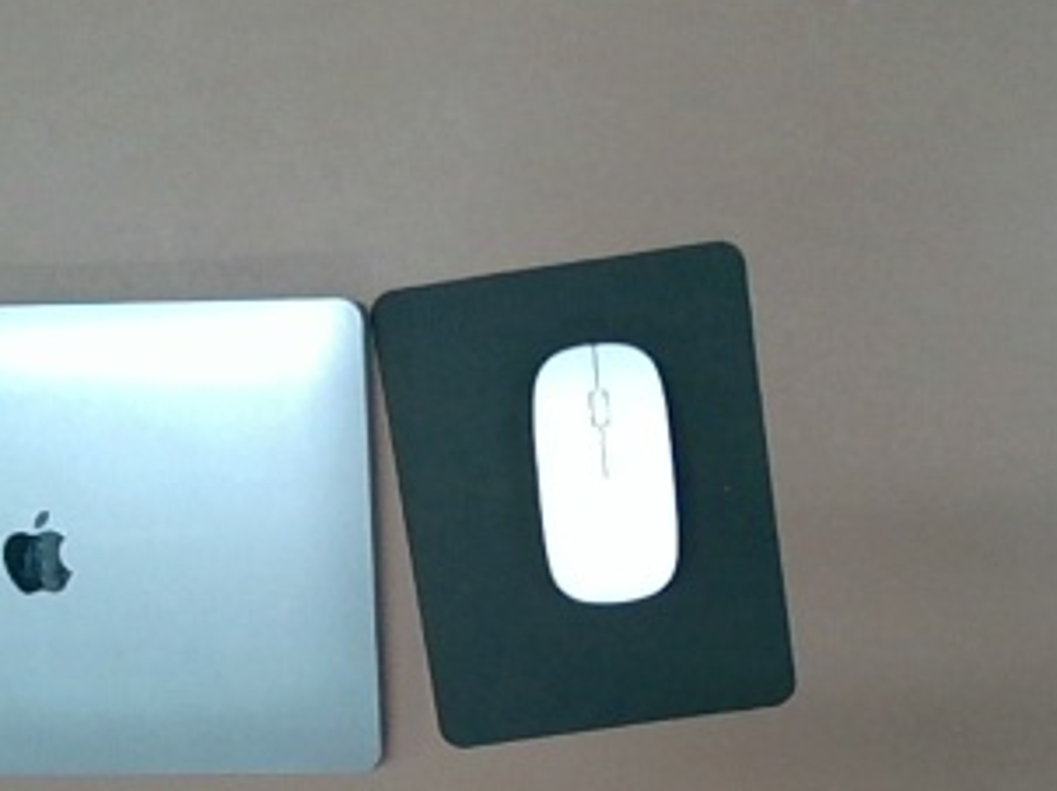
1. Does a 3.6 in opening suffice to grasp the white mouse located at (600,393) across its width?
Yes
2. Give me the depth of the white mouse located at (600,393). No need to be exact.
I'd estimate 58 cm.
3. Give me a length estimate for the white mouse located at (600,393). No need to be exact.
Roughly 11 cm at its longest.
